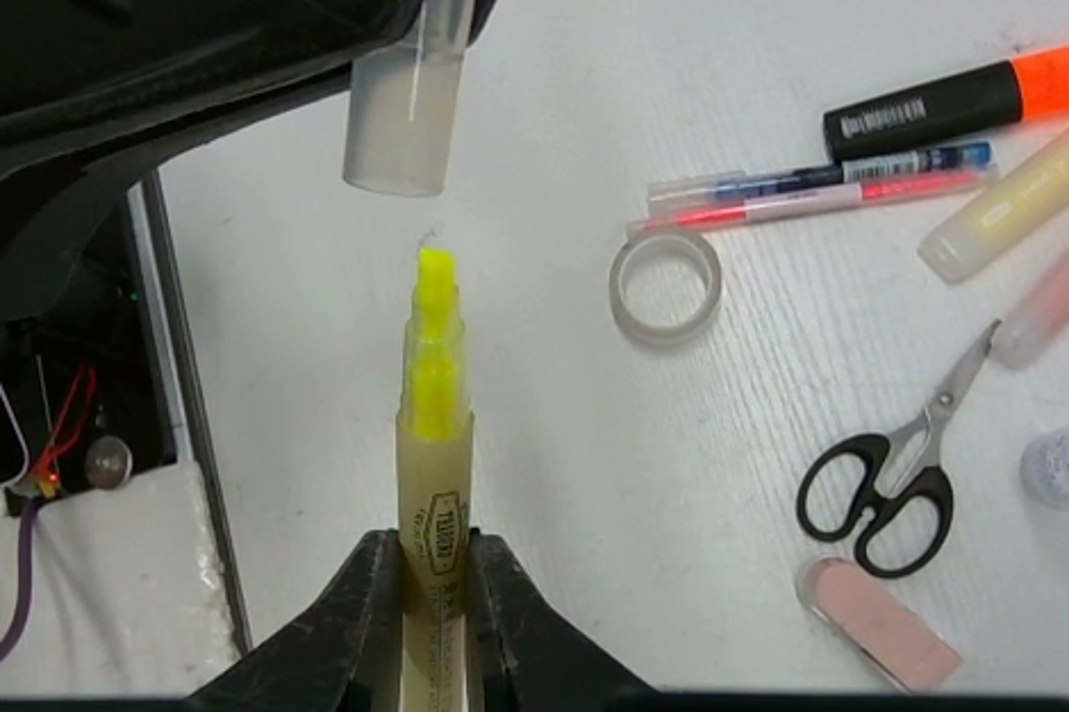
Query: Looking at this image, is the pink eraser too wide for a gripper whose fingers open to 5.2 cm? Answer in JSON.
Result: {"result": false}
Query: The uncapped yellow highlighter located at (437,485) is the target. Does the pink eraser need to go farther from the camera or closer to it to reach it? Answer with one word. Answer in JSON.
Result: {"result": "closer"}
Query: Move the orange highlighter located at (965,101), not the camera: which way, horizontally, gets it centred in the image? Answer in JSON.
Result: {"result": "left"}
